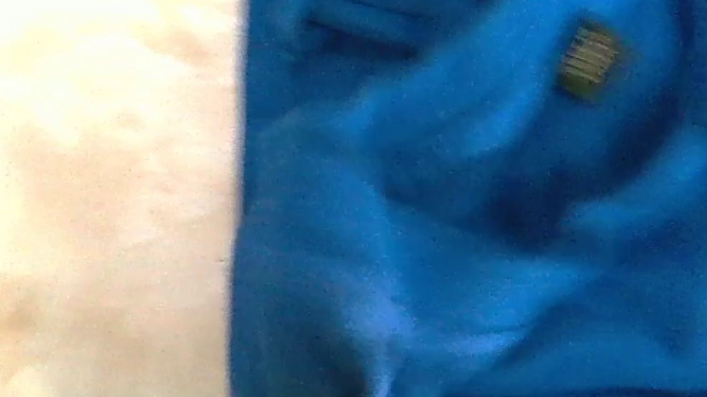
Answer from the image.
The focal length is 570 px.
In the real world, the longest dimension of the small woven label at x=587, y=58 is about 2 cm.
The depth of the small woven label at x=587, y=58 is 16 cm.
